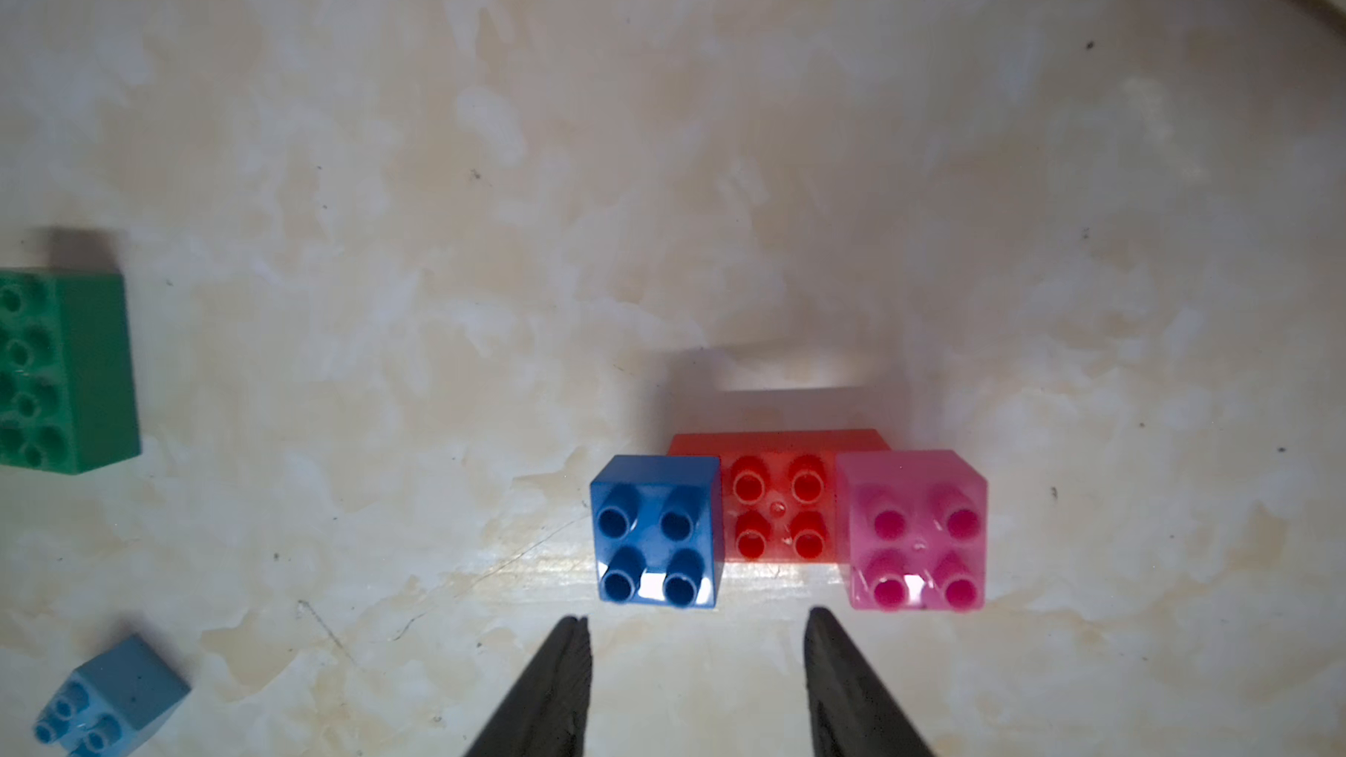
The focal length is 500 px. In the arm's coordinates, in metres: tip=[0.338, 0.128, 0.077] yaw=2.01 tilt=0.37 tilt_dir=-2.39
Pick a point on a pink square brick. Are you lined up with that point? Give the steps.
Pink square brick: at (913, 497)
Spot straight below the gripper: (715, 560)
Error right in the picture: about 0.047 m
Error up in the picture: about 0.019 m
Picture right, in the arm's axes = (cos(yaw), sin(yaw)) = (cos(2.01), sin(2.01)) = (-0.425, 0.905)
Picture up, in the arm's axes = (-sin(yaw), cos(yaw)) = (-0.905, -0.425)
Move = error right * picture right + error up * picture up = 0.047 * (-0.425, 0.905) + 0.019 * (-0.905, -0.425) = (-0.037, 0.034) m
Goal = tip + move = (0.338, 0.128) + (-0.037, 0.034) = (0.301, 0.162) m
Length of the move = sqrt((-0.037)^2 + 0.034^2) = 0.050 m
Lined up (within 0.02 m)? 0.050 >= 0.02, so no
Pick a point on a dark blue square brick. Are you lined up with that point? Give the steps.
Dark blue square brick: at (655, 497)
Spot straight below the gripper: (715, 560)
Error right in the picture: about -0.015 m
Error up in the picture: about 0.015 m
Picture right, in the arm's axes = (cos(yaw), sin(yaw)) = (cos(2.01), sin(2.01)) = (-0.425, 0.905)
Picture up, in the arm's axes = (-sin(yaw), cos(yaw)) = (-0.905, -0.425)
Move = error right * picture right + error up * picture up = -0.015 * (-0.425, 0.905) + 0.015 * (-0.905, -0.425) = (-0.007, -0.020) m
Goal = tip + move = (0.338, 0.128) + (-0.007, -0.020) = (0.331, 0.108) m
Length of the move = sqrt((-0.007)^2 + (-0.020)^2) = 0.021 m
Lined up (within 0.02 m)? 0.021 >= 0.02, so no
